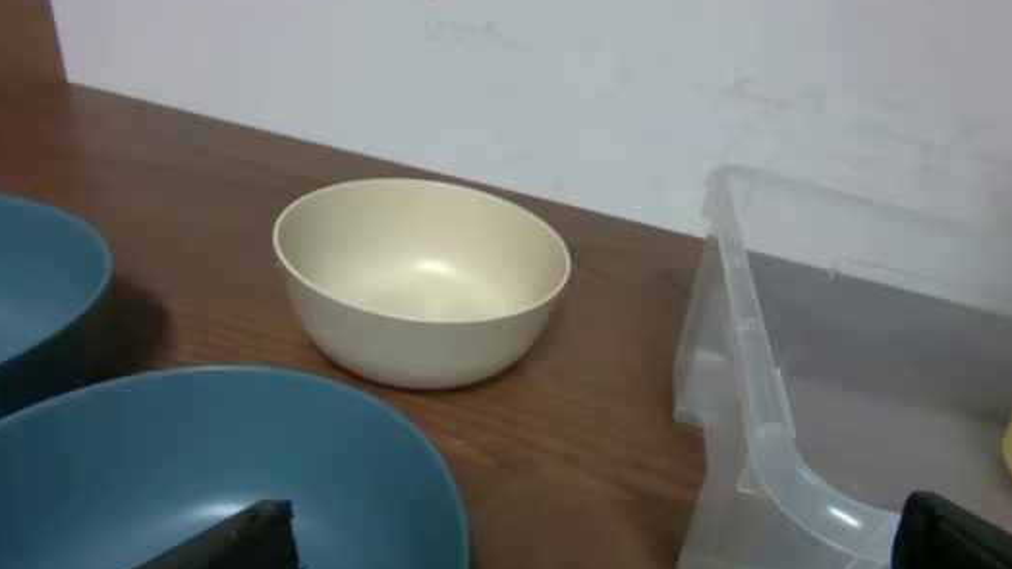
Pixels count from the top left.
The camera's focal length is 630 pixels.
is the blue bowl @ <112, 469> closer to the camera than the cream bowl @ <427, 269> or farther? one word please
closer
With an aperture of 7 cm, is the gripper too narrow for the cream bowl @ <427, 269>? (yes/no)
Yes.
Moving the cream bowl @ <427, 269> toward the blue bowl @ <112, 469>: is that a move to the left or to the right in this view?
left
Up or down: where is the cream bowl @ <427, 269> in the image relative to the blue bowl @ <112, 469>?
up
